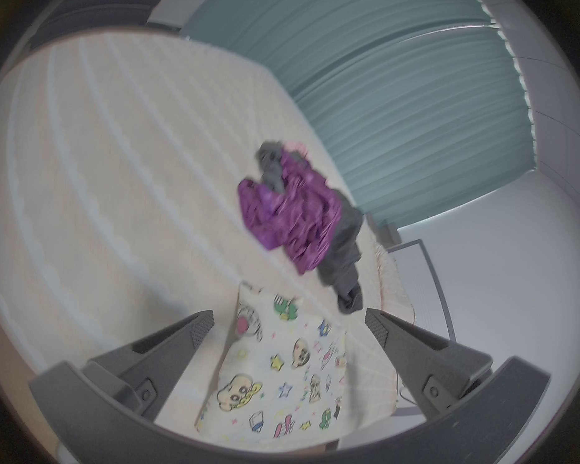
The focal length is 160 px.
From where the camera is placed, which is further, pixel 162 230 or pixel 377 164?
pixel 377 164

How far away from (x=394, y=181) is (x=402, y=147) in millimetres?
350

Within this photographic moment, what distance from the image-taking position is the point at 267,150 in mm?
330

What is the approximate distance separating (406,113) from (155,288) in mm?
1766

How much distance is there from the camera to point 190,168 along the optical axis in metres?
0.212

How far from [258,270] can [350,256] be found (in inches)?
8.95

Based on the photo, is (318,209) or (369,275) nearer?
(318,209)

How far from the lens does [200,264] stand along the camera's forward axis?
185 mm

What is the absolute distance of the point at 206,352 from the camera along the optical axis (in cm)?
14.7

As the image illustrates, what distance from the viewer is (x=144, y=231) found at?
5.57 inches

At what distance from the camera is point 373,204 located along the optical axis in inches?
65.43

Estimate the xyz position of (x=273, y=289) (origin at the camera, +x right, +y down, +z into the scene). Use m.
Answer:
(-0.028, 0.099, 0.270)

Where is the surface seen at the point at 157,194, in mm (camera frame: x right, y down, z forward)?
(-163, -47, 164)

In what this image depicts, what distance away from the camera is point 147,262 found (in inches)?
5.32

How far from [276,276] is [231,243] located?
10.4 cm

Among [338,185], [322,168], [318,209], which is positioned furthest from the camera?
[338,185]

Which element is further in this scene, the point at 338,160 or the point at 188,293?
the point at 338,160

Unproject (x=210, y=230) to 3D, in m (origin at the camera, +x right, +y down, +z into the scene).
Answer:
(-0.111, -0.003, 0.213)

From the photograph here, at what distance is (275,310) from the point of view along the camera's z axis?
0.217 m

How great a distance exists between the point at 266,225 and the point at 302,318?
170 mm

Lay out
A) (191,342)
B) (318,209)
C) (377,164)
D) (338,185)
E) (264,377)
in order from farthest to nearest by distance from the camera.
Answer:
(377,164) > (338,185) > (318,209) > (264,377) > (191,342)

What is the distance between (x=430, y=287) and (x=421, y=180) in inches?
39.98

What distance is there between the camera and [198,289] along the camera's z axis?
0.563ft
